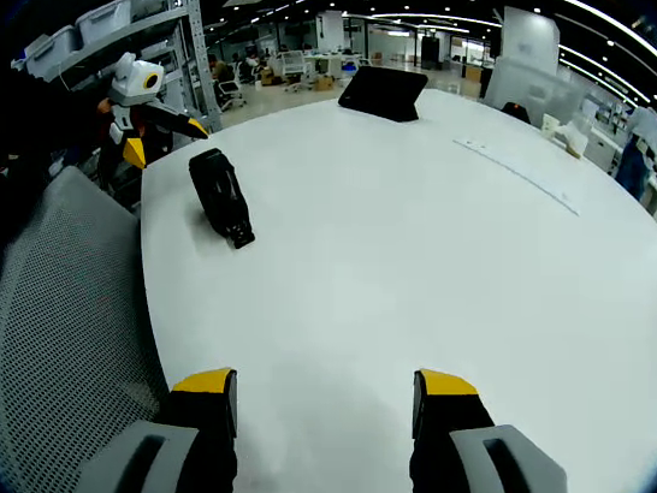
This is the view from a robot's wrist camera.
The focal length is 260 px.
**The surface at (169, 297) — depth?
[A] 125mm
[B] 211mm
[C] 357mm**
B

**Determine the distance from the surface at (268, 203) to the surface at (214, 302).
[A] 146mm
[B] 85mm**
A

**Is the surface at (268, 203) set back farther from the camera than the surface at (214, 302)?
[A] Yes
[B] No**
A

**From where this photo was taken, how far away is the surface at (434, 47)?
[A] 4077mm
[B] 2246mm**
A

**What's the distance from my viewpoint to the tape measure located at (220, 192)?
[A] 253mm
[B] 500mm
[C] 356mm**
A

